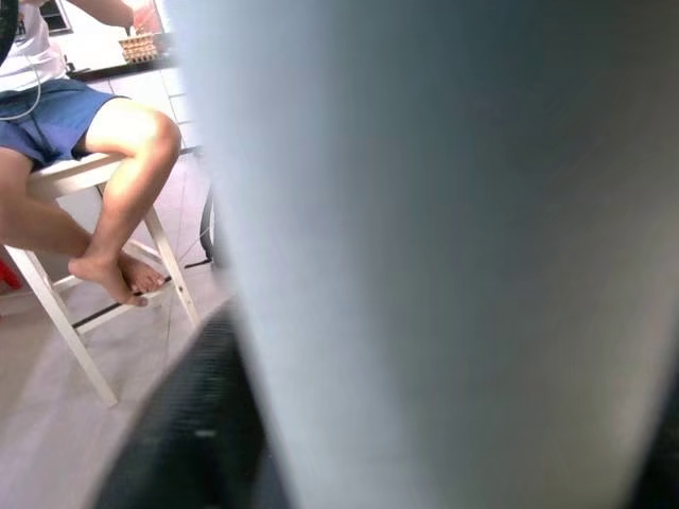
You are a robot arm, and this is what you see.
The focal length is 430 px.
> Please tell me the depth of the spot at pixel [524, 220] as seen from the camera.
about 5.1 centimeters
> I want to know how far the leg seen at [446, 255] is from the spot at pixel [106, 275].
about 114.7 centimeters
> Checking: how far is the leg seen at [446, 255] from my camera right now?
about 5.3 centimeters
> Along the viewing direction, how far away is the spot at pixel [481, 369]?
about 5.8 centimeters
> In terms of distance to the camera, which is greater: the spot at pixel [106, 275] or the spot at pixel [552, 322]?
the spot at pixel [106, 275]
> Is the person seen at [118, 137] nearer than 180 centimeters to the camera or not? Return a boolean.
true
